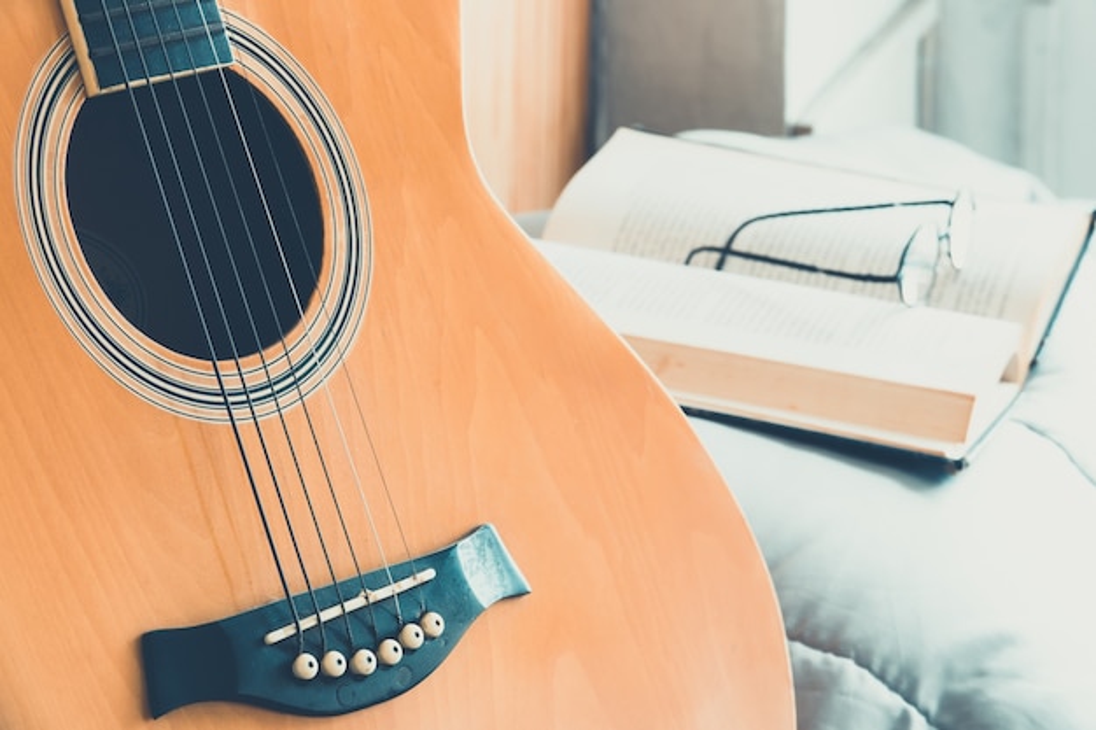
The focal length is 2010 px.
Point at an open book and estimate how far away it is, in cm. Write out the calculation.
Location: (806, 314)
Endpoints: (548, 230), (1042, 335)
Apparent size = sqrt((1042 - 548)^2 + (335 - 230)^2) = 505 px
Actual size ≈ 24.4 cm
Depth = focal length * actual size / apparent size = 2010 * 24.4 / 505 = 97.1 cm
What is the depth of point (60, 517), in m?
0.68
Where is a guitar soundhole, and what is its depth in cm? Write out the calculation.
Location: (195, 212)
Endpoints: (128, 93), (268, 345)
Apparent size = sqrt((268 - 128)^2 + (345 - 93)^2) = 288 px
Actual size ≈ 10.5 cm
Depth = focal length * actual size / apparent size = 2010 * 10.5 / 288 = 73.3 cm
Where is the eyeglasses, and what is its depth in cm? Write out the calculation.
Location: (909, 261)
Endpoints: (685, 258), (969, 244)
Apparent size = sqrt((969 - 685)^2 + (258 - 244)^2) = 284 px
Actual size ≈ 13.8 cm
Depth = focal length * actual size / apparent size = 2010 * 13.8 / 284 = 97.7 cm
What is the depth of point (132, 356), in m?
0.70
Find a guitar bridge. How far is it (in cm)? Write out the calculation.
Location: (347, 648)
Endpoints: (147, 694), (522, 578)
Apparent size = sqrt((522 - 147)^2 + (694 - 578)^2) = 393 px
Actual size ≈ 13.9 cm
Depth = focal length * actual size / apparent size = 2010 * 13.9 / 393 = 71.1 cm
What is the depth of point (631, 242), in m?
1.05
